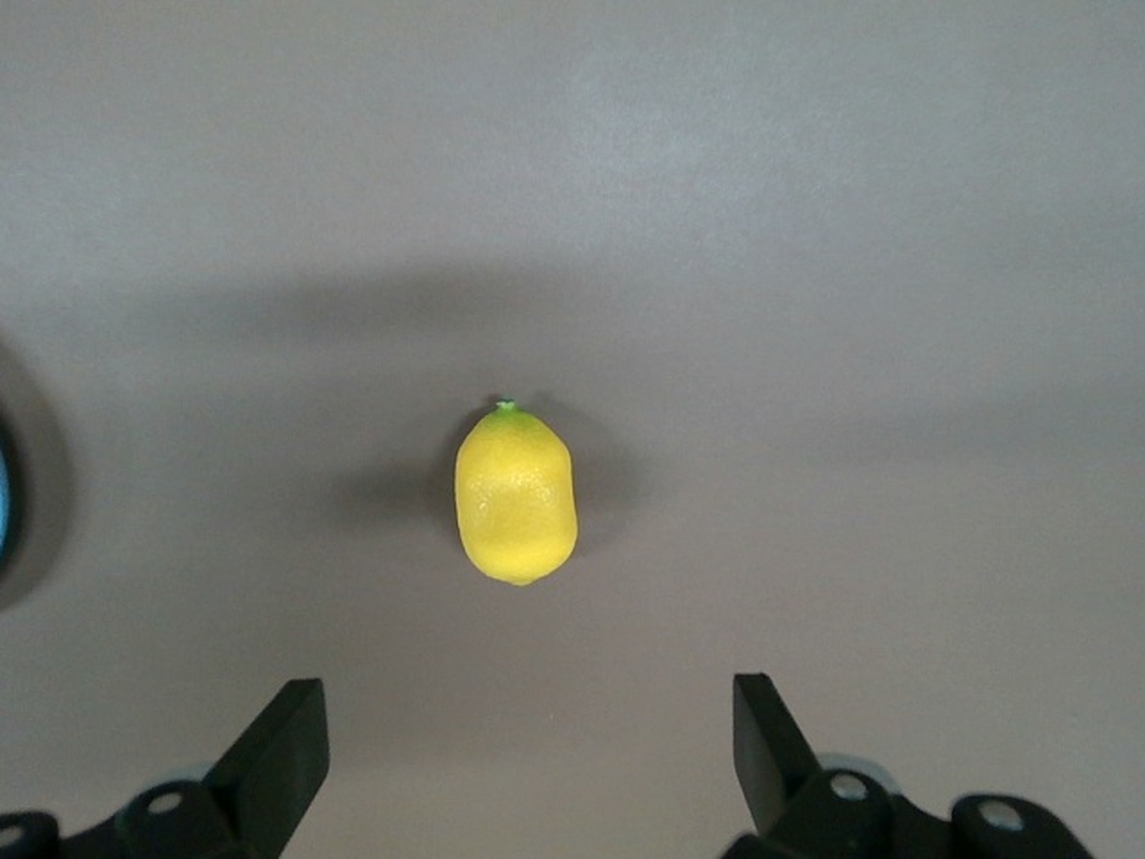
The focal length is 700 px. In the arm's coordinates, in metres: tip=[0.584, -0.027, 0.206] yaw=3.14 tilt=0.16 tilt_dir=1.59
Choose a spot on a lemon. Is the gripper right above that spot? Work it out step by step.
Lemon: at (514, 466)
Spot straight below the gripper: (548, 466)
Gap right in the picture ~ -0.015 m
Gap up in the picture ~ 0.001 m
Picture right, in the arm's axes = (cos(yaw), sin(yaw)) = (cos(3.14), sin(3.14)) = (-1.000, 0.002)
Picture up, in the arm's axes = (-sin(yaw), cos(yaw)) = (-0.002, -1.000)
Move = gap right * picture right + gap up * picture up = -0.015 * (-1.000, 0.002) + 0.001 * (-0.002, -1.000) = (0.015, -0.001) m
Target = tip + move = (0.584, -0.027) + (0.015, -0.001) = (0.599, -0.028) m
Length of the move = sqrt(0.015**2 + (-0.001)**2) = 0.015 m
Lined up (within 0.02 m)? 0.015 < 0.02, so yes
